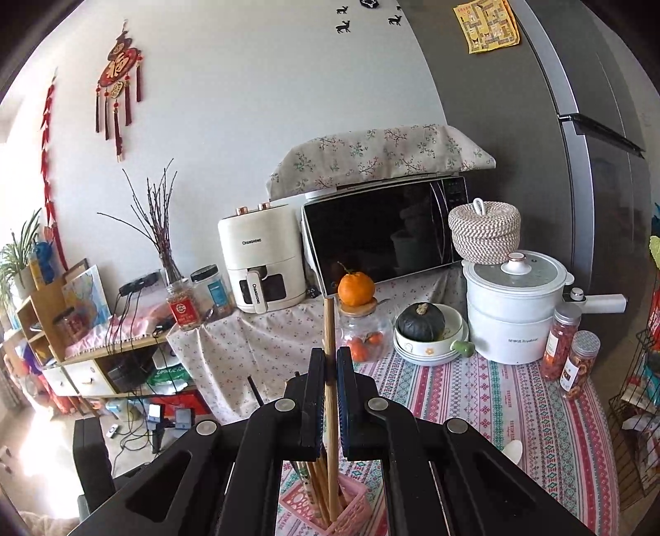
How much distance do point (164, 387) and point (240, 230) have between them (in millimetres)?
650

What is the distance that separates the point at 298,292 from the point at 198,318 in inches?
12.95

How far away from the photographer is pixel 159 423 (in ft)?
2.282

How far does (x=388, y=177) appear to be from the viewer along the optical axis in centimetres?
58.5

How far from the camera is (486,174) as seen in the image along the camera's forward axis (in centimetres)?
67.7

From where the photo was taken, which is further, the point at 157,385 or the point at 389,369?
the point at 157,385

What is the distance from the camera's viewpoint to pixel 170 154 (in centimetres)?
78.8

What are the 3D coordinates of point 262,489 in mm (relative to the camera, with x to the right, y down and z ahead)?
(-15, 48, 39)

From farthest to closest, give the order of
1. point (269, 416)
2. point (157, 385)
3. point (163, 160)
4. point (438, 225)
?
point (163, 160), point (157, 385), point (438, 225), point (269, 416)

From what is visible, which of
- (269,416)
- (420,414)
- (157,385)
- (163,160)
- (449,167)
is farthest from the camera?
(163,160)

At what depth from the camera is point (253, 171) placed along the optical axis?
849mm

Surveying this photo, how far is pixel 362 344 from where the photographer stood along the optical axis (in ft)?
1.831

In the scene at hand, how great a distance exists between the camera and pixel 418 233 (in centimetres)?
64.9

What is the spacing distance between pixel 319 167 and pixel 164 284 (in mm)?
834

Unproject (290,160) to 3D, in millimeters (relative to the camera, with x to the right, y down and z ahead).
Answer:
(-87, -241, 532)

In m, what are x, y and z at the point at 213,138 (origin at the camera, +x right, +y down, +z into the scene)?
(-0.431, -0.495, 0.798)

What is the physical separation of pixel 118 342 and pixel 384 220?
3.377ft

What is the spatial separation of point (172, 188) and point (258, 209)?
447 millimetres

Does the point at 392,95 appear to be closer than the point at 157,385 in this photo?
No

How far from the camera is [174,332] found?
703 mm

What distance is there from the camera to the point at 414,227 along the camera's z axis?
0.641 m

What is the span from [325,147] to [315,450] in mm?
589

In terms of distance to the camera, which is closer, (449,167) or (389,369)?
(389,369)
